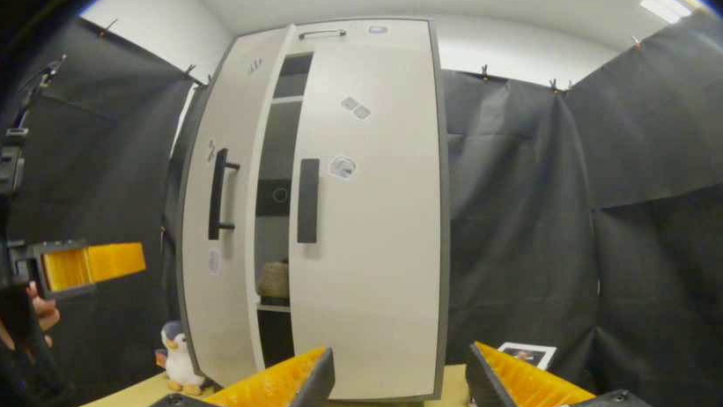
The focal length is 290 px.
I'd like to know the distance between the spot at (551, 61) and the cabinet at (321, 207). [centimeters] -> 172.9
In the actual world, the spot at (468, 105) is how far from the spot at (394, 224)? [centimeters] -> 98.2
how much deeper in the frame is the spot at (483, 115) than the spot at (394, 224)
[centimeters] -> 67.5
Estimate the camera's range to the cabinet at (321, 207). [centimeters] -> 44.6
